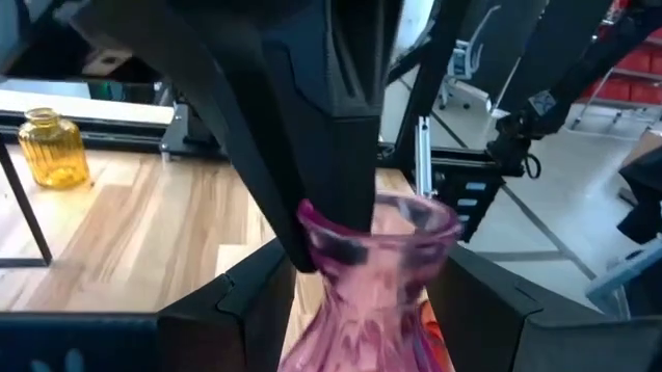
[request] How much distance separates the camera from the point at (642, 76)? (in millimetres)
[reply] 4089 millimetres
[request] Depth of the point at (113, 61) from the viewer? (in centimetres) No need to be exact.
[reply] 12 centimetres
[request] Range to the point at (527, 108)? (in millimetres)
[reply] 650 millimetres
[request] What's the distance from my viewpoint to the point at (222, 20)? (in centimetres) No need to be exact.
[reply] 7 centimetres
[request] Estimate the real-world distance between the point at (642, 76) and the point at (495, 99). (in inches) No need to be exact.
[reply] 82 inches
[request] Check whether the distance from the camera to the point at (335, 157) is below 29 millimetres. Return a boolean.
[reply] False
